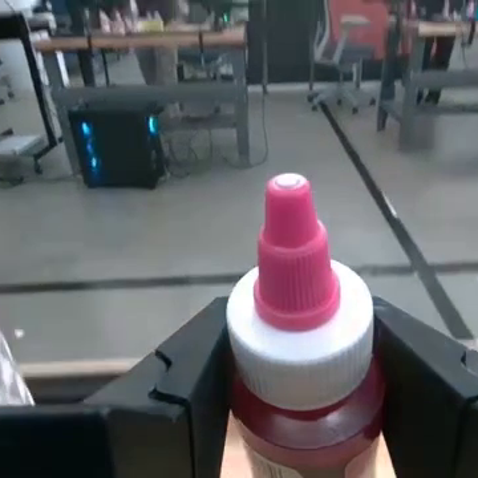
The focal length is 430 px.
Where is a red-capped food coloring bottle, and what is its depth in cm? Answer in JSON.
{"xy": [308, 384], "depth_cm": 7.2}
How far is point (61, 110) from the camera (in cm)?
256.3
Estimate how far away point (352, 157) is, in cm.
294.3
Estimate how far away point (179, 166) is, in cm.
295.2
